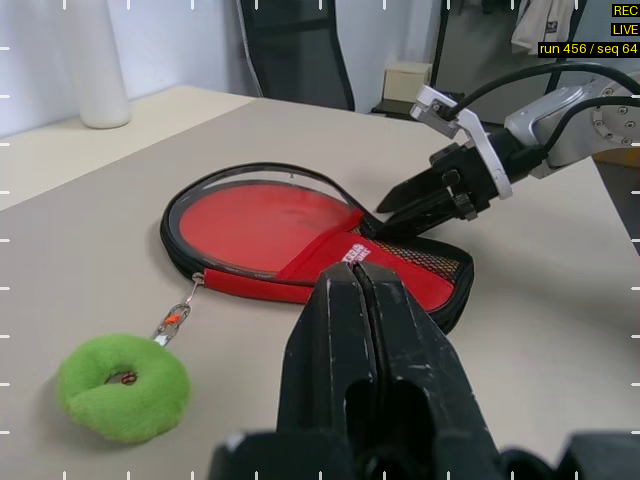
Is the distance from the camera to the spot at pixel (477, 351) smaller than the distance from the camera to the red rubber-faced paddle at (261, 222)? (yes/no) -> yes
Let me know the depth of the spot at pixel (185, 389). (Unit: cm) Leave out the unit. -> 21.8
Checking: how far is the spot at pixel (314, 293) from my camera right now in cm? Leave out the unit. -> 7.9
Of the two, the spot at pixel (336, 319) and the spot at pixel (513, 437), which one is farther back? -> spot at pixel (513, 437)
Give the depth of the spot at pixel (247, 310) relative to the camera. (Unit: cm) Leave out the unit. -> 29.1
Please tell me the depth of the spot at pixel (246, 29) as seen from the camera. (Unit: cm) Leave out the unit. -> 94.5
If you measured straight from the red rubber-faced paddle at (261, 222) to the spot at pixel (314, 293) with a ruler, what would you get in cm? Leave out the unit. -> 30.2
